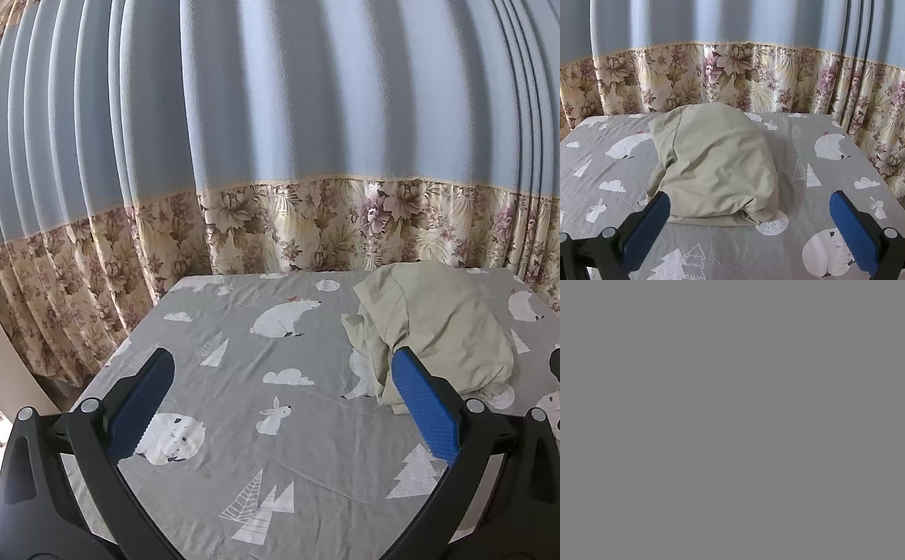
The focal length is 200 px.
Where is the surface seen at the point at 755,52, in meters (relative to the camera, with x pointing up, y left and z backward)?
(0.327, -0.080, -0.675)

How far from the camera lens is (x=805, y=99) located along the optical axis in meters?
0.778

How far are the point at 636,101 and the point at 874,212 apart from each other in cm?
91.5

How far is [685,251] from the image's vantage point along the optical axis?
10.58 inches

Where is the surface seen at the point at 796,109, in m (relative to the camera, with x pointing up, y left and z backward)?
(0.129, -0.273, -0.795)

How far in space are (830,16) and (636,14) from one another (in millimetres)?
698

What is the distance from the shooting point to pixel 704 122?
36.3cm

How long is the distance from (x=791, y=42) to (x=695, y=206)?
1.888 feet

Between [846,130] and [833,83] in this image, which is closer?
[833,83]

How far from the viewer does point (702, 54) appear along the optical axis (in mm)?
673

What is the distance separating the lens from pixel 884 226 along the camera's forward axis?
0.268m

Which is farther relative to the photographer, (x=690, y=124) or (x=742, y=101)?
(x=742, y=101)

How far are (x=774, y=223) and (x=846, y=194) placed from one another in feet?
0.588

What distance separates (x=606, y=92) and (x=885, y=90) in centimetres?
118.0

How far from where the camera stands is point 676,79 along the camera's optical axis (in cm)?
72.3

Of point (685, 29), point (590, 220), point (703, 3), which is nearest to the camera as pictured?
point (590, 220)

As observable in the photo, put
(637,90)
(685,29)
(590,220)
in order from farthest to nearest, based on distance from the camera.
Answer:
(637,90) → (685,29) → (590,220)

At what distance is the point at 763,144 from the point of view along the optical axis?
37.3 cm

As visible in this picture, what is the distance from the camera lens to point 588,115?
2.391 ft

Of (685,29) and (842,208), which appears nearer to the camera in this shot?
(842,208)

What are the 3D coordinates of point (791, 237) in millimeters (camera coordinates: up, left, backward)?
(-164, -96, -287)

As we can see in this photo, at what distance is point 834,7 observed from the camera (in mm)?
504

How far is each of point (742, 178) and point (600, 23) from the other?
739 millimetres
